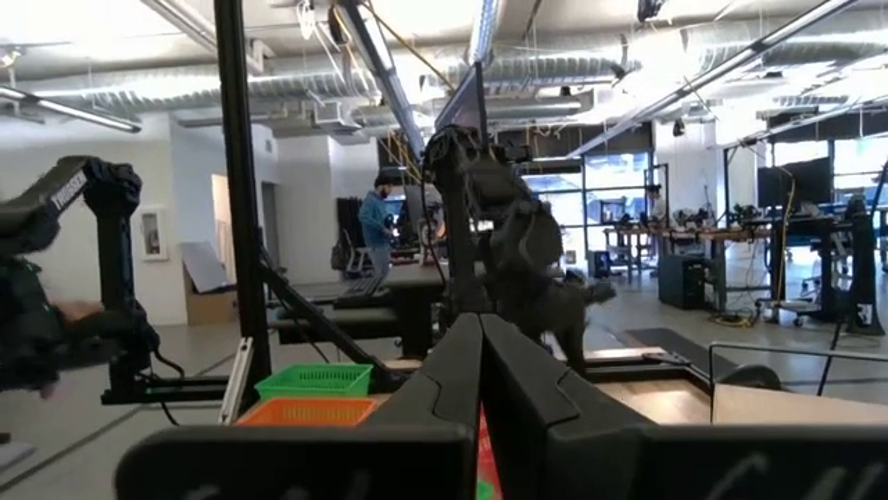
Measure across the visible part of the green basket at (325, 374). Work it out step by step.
Real size ≈ 17.0 cm
Edge pixels: (260, 382), (369, 379)
Size in pixels = sqrt((369 - 260)^2 + (382 - 379)^2) = 109 px
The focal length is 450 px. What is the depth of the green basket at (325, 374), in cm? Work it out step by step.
Distance = focal length * real size / size in pixels = 450 * 17.0 / 109 = 70.2 cm
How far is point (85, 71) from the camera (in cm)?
405.4
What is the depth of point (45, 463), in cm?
215.5
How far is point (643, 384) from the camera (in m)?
0.749
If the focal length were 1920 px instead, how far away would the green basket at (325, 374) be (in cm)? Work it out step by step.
Distance = focal length * real size / size in pixels = 1920 * 17.0 / 109 = 299.4 cm
